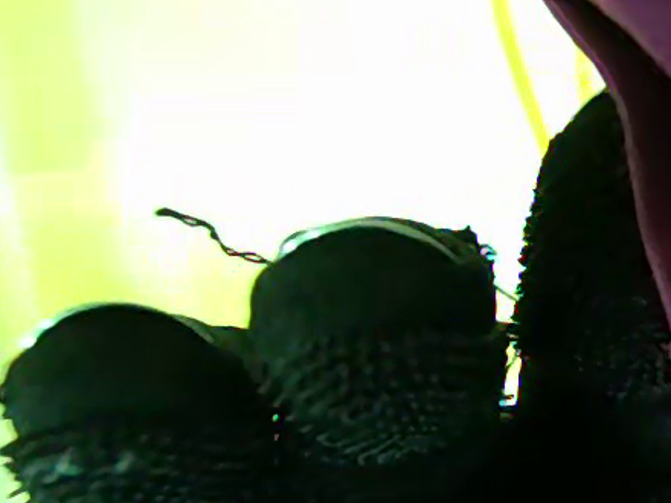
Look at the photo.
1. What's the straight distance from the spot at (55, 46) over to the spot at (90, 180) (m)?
Approx. 0.063m
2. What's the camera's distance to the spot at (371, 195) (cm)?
Approx. 47.7cm
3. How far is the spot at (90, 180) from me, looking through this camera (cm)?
Approx. 43.2cm
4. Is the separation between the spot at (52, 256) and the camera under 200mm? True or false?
False
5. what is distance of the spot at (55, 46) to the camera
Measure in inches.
Approx. 17.2in
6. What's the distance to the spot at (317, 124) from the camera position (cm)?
Approx. 47.2cm
